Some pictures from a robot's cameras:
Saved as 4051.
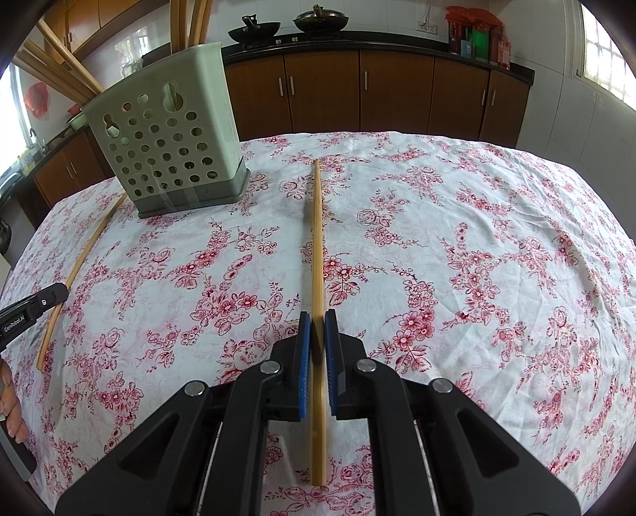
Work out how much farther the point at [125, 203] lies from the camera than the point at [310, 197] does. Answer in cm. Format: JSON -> {"value_cm": 3.6}
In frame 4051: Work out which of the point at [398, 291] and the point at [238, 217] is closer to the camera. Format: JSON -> {"value": "point at [398, 291]"}
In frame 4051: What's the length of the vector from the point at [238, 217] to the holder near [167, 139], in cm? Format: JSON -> {"value_cm": 9.5}
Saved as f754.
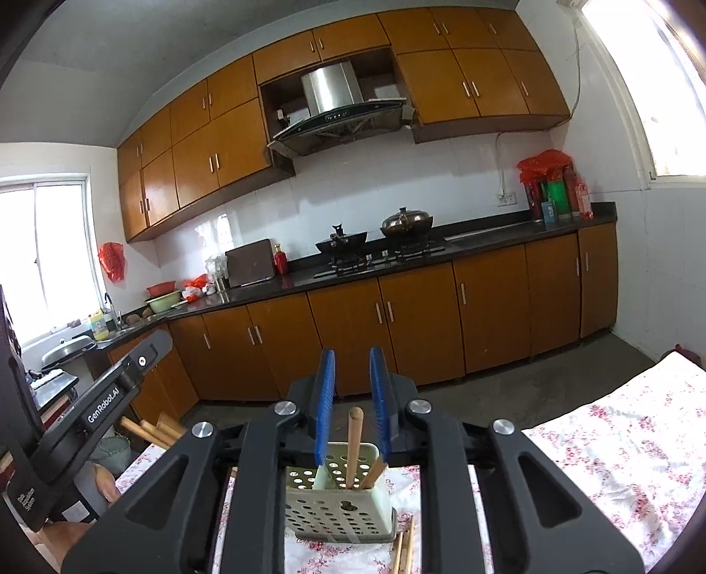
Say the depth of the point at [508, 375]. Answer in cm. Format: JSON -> {"value_cm": 133.8}
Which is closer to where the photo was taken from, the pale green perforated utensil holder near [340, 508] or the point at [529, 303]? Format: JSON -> {"value": "pale green perforated utensil holder near [340, 508]"}
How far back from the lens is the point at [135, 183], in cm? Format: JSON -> {"value_cm": 169.1}
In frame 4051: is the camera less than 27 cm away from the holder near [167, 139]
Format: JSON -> {"value": true}
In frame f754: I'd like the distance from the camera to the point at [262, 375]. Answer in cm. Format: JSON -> {"value_cm": 161.4}
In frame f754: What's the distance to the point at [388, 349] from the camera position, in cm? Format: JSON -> {"value_cm": 144.6}
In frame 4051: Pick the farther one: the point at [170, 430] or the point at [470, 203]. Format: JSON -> {"value": "point at [470, 203]"}
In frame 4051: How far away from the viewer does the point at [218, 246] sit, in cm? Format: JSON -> {"value_cm": 17.9}
